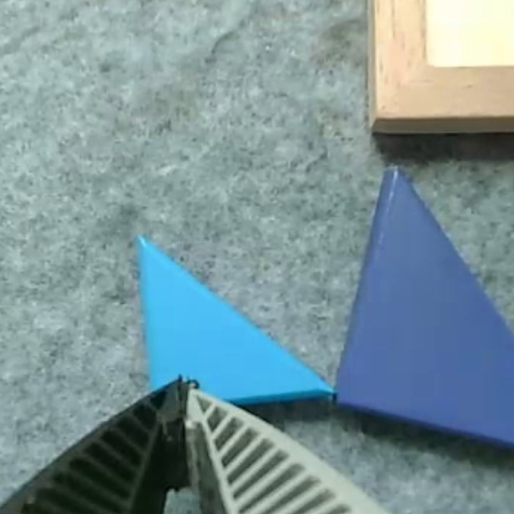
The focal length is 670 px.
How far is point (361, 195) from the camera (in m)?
0.14
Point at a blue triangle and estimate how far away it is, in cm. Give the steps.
Pixel: (433, 358)
Edge pixels: (359, 407), (498, 312)
Size in the image = √((498 − 359)² + (407 − 312)²) = 168 px
Real size ≈ 3.1 cm
Distance from the camera = focal length × real size / size in the image = 670 × 3.1 / 168 = 12.4 cm
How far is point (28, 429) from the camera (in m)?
0.14
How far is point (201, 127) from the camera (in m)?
0.14
